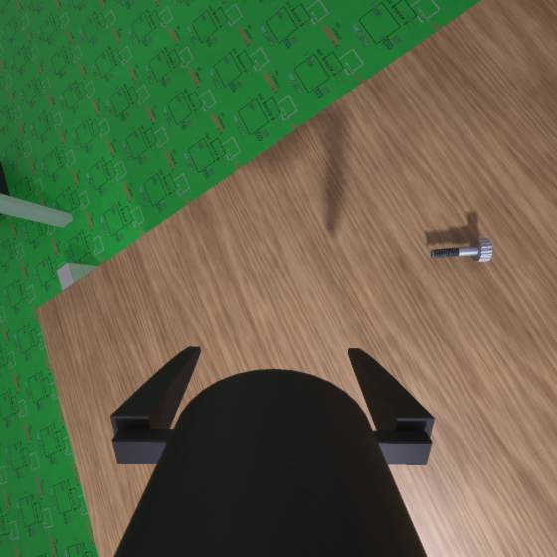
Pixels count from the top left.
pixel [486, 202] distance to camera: 20.7 centimeters.
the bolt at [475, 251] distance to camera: 19.6 centimeters.
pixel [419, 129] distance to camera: 22.7 centimeters.
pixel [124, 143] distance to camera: 143.5 centimeters.
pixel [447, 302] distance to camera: 21.1 centimeters.
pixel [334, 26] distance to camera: 109.9 centimeters.
